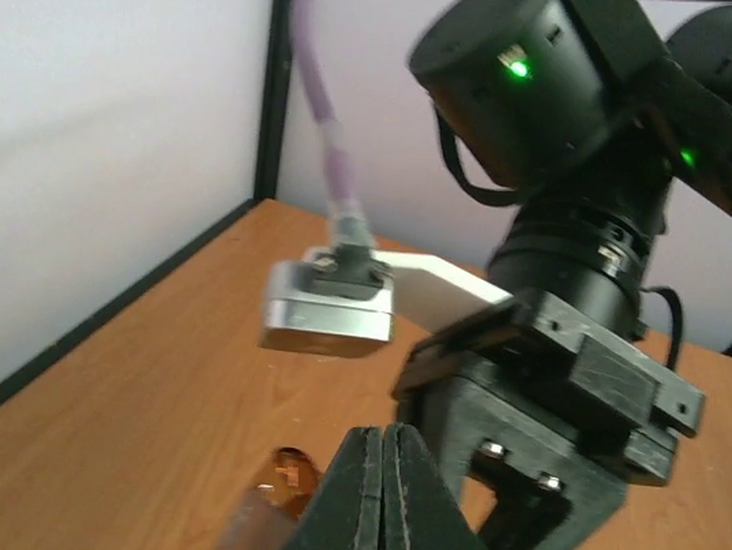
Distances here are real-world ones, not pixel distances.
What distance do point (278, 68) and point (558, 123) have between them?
63.8cm

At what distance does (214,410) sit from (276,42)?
503 mm

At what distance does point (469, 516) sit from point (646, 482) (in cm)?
30.6

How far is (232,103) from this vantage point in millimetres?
693

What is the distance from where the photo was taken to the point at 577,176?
0.203 metres

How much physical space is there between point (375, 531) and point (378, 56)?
726 mm

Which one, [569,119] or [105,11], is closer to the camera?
[569,119]

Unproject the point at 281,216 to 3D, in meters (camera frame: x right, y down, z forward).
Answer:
(-0.121, -0.085, 0.771)

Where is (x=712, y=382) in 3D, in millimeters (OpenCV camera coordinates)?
(423, 131, 642)

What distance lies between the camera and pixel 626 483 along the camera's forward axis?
163 mm

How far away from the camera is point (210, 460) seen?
16.91 inches

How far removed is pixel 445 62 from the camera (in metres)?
0.173

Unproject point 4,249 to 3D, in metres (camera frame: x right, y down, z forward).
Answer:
(-0.292, -0.021, 0.430)

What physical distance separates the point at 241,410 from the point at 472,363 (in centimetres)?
35.7

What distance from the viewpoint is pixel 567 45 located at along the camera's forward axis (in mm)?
169

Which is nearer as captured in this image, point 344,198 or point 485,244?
point 344,198

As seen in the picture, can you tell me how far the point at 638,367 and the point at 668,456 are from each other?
29 millimetres

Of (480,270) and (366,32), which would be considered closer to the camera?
(366,32)

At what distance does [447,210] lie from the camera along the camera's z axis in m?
0.780

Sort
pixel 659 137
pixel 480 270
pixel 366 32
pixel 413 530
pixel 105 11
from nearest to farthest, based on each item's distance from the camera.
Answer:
pixel 413 530 < pixel 659 137 < pixel 105 11 < pixel 366 32 < pixel 480 270

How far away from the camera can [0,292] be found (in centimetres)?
44.2

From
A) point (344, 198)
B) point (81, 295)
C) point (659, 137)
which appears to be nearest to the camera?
point (344, 198)

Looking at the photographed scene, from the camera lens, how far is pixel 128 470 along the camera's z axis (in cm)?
41.0
